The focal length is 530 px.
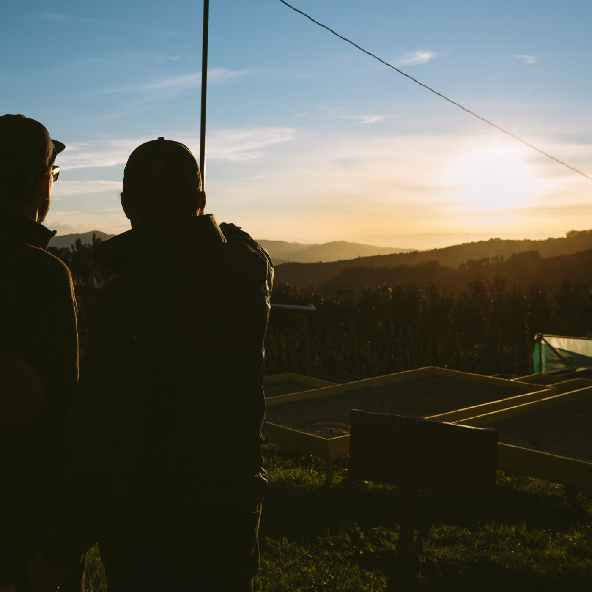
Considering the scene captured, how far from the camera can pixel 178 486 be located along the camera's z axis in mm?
1404

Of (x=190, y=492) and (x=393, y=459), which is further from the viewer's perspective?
(x=393, y=459)

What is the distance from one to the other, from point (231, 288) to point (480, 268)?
7401cm

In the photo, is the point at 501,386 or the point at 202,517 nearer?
the point at 202,517

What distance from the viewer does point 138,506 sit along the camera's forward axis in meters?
1.40

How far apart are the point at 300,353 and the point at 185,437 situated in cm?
1068

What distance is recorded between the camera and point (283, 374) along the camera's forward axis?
9.51 m

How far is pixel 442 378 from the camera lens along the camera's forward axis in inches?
369

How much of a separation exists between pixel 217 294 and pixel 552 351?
11.9 m

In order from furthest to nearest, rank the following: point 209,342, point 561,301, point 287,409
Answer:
1. point 561,301
2. point 287,409
3. point 209,342

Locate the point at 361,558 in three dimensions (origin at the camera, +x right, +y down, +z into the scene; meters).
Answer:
(0.44, 1.79, 3.59)

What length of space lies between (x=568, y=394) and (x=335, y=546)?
17.4 ft

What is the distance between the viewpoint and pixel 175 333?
137cm

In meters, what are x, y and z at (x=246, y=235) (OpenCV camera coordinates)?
(-0.18, -0.22, 1.89)

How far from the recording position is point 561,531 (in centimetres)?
408

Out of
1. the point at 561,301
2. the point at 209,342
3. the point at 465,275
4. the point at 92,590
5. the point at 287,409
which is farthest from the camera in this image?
the point at 465,275

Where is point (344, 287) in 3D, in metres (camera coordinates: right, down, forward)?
(1.98, -0.35, 21.45)

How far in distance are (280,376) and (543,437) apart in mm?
4620

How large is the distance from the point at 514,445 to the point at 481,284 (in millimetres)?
22330

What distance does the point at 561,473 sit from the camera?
450 centimetres

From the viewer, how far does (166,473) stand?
55.1 inches

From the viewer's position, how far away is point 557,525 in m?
4.20

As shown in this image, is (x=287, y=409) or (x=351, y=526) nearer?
(x=351, y=526)
